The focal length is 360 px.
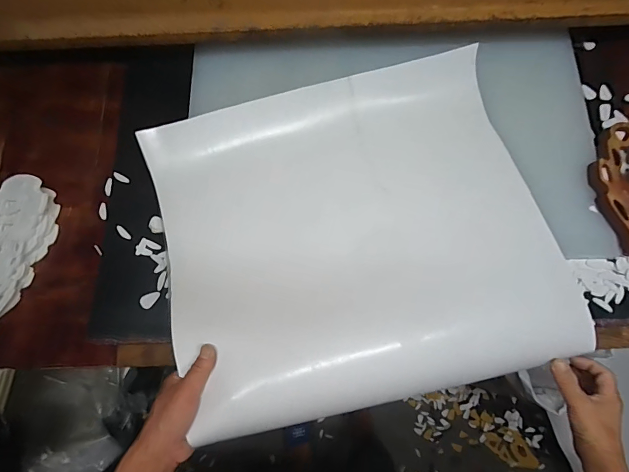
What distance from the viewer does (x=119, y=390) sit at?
3.542 feet

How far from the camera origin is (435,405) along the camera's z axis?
4.377 ft

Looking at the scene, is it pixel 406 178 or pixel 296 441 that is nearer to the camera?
pixel 406 178

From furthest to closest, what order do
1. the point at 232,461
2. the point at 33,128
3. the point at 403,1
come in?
the point at 232,461 → the point at 33,128 → the point at 403,1

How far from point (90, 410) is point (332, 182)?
97.9 cm

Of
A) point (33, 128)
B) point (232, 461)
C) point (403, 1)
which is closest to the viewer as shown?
point (403, 1)

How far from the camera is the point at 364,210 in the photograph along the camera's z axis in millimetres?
678

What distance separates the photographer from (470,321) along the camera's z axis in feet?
2.042

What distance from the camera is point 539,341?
565 millimetres

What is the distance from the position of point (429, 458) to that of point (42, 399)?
1248mm

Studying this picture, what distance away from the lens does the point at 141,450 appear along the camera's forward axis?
38.6 cm

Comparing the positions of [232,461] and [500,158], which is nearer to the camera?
[500,158]

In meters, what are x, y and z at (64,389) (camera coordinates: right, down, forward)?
(-0.697, 0.429, 0.975)

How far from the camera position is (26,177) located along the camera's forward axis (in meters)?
0.587

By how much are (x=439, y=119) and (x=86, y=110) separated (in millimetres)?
645

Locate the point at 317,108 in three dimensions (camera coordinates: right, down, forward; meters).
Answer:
(0.006, -0.217, 0.622)

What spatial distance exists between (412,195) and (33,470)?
1152 millimetres

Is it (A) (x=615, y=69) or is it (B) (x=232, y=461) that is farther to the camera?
(B) (x=232, y=461)

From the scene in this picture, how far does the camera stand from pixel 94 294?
0.569 metres

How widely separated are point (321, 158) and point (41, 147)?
1.680 ft

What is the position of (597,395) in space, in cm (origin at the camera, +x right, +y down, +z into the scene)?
(40.5, 22.8, 51.3)

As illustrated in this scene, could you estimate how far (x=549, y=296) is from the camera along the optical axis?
1.864ft

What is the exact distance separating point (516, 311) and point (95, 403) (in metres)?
1.128
